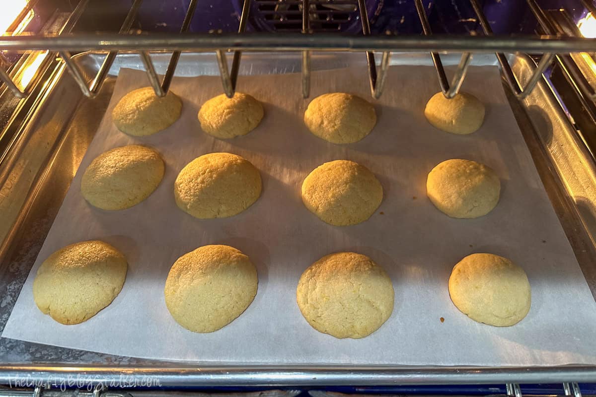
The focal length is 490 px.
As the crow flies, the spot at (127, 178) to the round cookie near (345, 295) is 19.7 cm.
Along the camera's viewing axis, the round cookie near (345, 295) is 33.5 cm out.
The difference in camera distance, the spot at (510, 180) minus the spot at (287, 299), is 5.4 cm.
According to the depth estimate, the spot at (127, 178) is 39.6 cm from the camera.
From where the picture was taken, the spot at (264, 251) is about 36.6 cm away.
